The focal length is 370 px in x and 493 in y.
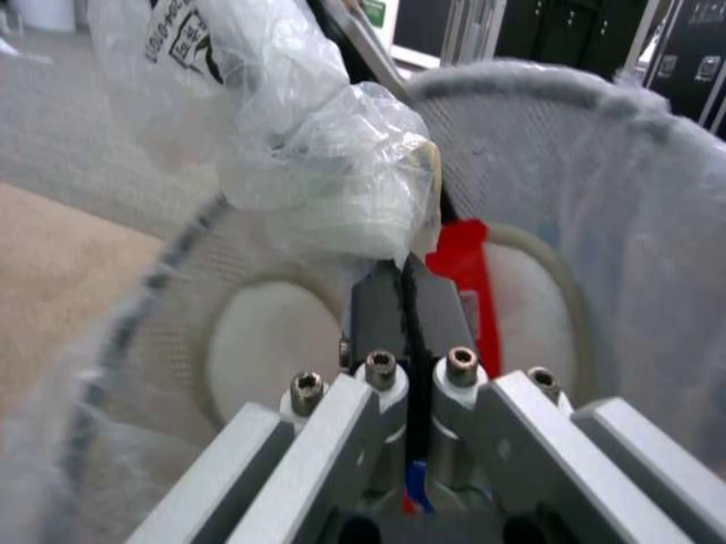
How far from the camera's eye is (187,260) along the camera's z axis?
0.569 feet

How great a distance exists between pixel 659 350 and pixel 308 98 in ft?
0.541

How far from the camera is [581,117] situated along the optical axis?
157 millimetres

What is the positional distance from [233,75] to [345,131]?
4.0cm

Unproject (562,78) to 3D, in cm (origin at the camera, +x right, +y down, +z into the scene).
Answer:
(8.6, -6.2, 15.8)

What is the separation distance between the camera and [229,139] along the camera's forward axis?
0.418ft

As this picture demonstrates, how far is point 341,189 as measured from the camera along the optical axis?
122 mm

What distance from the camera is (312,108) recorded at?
0.119m

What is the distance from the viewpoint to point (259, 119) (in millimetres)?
121

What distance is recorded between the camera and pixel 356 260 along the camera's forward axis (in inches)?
5.02

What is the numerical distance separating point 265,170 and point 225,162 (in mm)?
17

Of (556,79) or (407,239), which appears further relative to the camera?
(556,79)

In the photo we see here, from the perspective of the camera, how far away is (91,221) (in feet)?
3.545

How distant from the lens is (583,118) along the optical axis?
0.157m

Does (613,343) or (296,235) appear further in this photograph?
(613,343)

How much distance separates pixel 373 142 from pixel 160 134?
0.078 meters

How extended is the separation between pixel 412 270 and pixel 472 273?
7.2 cm

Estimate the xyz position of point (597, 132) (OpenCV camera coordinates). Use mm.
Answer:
(101, -44, 156)

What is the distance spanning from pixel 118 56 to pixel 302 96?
0.225ft

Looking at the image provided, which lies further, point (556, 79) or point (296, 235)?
point (556, 79)

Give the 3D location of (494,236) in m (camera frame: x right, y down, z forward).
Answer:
(0.066, -0.013, 0.185)
